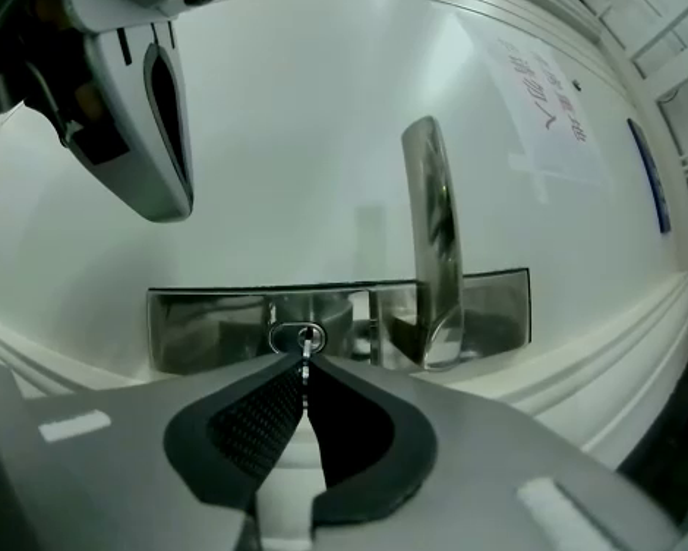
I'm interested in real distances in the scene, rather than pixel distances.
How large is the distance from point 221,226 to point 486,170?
0.788 ft

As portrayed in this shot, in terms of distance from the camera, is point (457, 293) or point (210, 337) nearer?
point (457, 293)

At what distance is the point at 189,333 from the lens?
13.9 cm

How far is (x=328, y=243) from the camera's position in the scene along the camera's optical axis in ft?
0.526

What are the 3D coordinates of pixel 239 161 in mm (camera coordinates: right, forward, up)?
(-85, 154, 93)

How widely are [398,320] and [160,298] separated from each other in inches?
7.03

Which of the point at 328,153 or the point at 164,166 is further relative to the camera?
the point at 328,153

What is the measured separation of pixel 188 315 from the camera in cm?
14.0

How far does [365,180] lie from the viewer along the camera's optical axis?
165mm

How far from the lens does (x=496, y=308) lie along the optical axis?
0.168m

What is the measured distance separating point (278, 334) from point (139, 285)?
0.129 metres

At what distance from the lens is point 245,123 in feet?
0.508

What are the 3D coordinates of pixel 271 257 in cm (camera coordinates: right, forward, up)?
(-5.3, 15.5, 1.3)

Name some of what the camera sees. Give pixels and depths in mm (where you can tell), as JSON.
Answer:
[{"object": "thin key", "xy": [308, 348]}, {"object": "door lock", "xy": [202, 321], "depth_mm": 141}]

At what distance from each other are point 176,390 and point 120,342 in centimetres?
16.4

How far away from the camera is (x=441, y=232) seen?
0.101 metres

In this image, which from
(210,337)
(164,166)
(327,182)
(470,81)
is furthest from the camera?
(470,81)

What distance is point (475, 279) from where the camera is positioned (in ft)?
0.552
